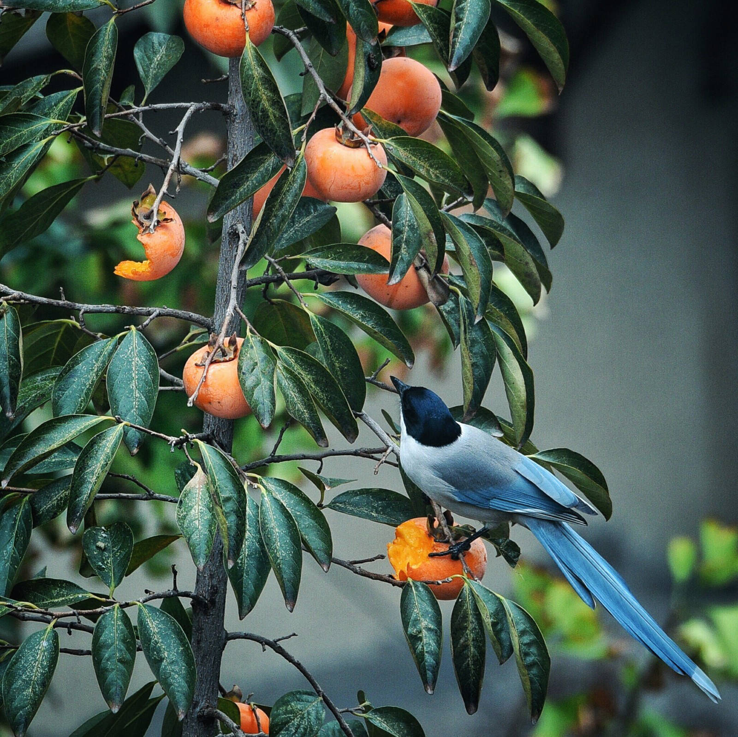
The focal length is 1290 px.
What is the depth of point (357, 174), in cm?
80.9
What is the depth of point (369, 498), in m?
0.927
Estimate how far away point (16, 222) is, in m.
0.924
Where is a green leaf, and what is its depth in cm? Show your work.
Location: (467, 648)
Edge pixels: (464, 583), (472, 712)
Apparent size = √((472 − 464)² + (712 − 583)²) = 129 px
Real size ≈ 8.4 cm
Depth = focal length × real size ÷ apparent size = 1290 × 8.4 ÷ 129 = 84.0 cm
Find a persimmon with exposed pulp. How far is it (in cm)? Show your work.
Location: (428, 567)
Edge pixels: (389, 542), (480, 578)
Apparent size = √((480 − 389)² + (578 − 542)²) = 98 px
Real size ≈ 6.8 cm
Depth = focal length × real size ÷ apparent size = 1290 × 6.8 ÷ 98 = 89.5 cm
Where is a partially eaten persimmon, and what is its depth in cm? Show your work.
Location: (154, 241)
Edge pixels: (147, 280), (153, 188)
Apparent size = √((153 − 147)² + (280 − 188)²) = 92 px
Real size ≈ 6.1 cm
Depth = focal length × real size ÷ apparent size = 1290 × 6.1 ÷ 92 = 85.5 cm
